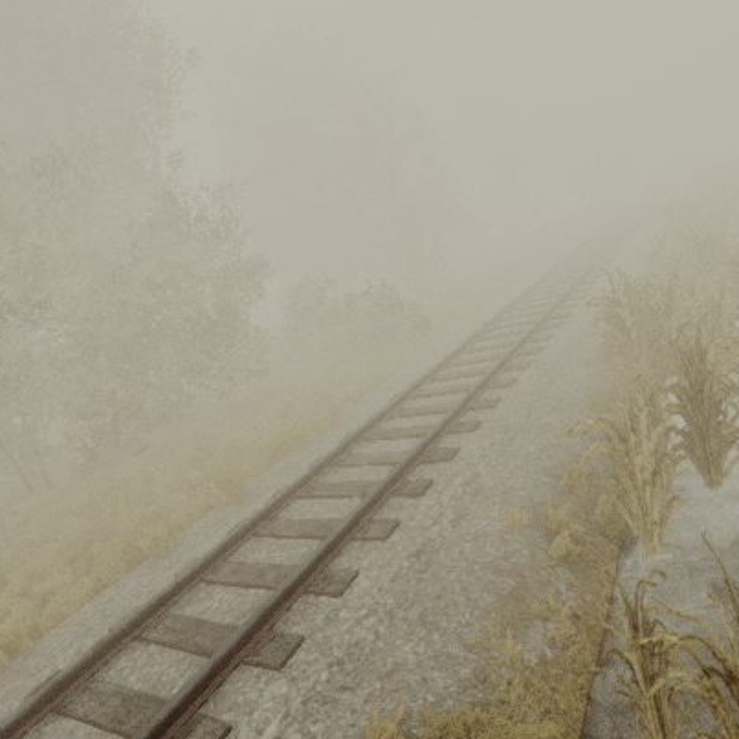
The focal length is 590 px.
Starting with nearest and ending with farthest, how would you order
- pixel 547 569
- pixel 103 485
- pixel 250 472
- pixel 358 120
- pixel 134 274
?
pixel 547 569, pixel 250 472, pixel 103 485, pixel 134 274, pixel 358 120

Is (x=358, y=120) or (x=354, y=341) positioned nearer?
(x=354, y=341)

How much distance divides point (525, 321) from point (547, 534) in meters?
9.73

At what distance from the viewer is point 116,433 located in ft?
48.3

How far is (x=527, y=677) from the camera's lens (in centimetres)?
476

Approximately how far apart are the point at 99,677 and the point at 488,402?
270 inches

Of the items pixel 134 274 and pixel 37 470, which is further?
pixel 134 274

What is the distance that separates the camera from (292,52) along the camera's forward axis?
3340 centimetres

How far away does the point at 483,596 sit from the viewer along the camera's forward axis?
216 inches

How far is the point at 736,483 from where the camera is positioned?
737cm

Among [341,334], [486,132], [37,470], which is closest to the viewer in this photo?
[37,470]

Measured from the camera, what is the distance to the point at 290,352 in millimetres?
22621

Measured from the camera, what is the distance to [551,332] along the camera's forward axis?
1369 centimetres

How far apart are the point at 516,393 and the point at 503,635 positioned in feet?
18.7

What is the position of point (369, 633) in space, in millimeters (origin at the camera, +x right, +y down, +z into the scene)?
(-22, 2339, 5268)

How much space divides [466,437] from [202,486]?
16.6 feet

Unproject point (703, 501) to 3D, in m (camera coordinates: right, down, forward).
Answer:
(3.79, 1.51, 7.18)

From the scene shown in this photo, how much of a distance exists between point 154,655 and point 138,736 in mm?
1405

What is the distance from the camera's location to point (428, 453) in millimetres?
8494

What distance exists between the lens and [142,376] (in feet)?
53.3

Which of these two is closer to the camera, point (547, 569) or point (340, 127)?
point (547, 569)

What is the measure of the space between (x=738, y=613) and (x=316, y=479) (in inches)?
243

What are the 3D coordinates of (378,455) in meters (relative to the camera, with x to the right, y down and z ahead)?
(0.10, 1.31, 9.05)
